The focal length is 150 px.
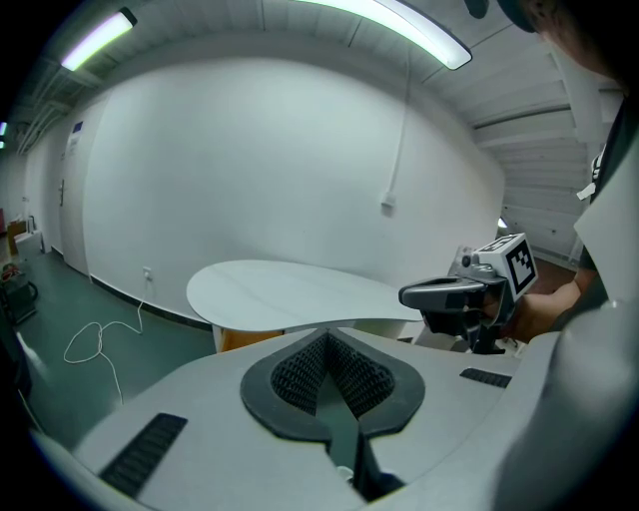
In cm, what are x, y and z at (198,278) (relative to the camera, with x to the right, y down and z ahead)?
(-50.8, 9.9, 50.9)

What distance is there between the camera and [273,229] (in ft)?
3.10

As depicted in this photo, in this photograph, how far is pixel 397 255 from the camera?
3.744ft

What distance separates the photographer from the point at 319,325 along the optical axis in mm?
497

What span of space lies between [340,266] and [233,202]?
0.86 m

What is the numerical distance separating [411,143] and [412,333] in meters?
1.90

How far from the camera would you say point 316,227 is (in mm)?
987

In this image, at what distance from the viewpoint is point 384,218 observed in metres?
1.04

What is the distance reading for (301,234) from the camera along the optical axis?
98.3 cm

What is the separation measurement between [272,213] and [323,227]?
350 millimetres

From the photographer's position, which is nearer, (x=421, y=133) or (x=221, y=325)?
(x=221, y=325)

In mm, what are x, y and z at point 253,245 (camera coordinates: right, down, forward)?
(-463, -66, 948)

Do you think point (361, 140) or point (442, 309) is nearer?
point (442, 309)

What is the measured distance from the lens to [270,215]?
3.015 feet

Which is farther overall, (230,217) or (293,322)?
(230,217)

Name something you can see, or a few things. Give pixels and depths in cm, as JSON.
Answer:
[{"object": "table", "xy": [290, 295], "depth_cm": 61.0}]

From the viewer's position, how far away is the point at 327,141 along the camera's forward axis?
0.84m

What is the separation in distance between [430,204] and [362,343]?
141.4 cm
